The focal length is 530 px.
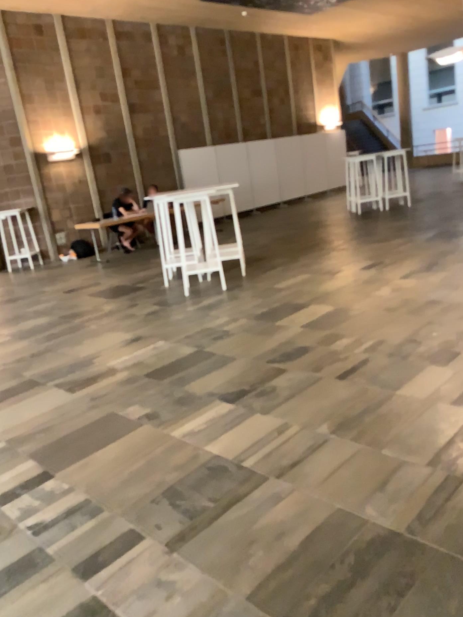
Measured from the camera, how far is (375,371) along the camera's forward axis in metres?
3.44

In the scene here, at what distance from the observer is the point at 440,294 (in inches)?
186

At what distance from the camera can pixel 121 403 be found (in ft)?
11.5

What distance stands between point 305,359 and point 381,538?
6.10 ft

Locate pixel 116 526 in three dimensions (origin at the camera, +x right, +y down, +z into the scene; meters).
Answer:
(-0.50, 0.95, 2.30)

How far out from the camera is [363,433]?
2.73 metres

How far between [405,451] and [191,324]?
2733mm

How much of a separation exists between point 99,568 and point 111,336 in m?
2.98

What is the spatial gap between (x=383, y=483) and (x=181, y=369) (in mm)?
1953

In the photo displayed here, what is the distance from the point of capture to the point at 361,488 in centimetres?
231

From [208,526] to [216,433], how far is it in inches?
30.0

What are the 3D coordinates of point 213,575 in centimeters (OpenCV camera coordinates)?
(-6, 98, 195)

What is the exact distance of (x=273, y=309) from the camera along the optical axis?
4996mm

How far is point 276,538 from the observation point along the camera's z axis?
6.82 ft

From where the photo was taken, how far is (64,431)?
323cm

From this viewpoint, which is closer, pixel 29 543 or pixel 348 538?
pixel 348 538

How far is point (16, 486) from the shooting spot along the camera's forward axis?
272 cm

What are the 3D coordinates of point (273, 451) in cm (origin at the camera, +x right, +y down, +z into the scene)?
(21, 72, 268)

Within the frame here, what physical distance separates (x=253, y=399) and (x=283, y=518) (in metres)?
1.16
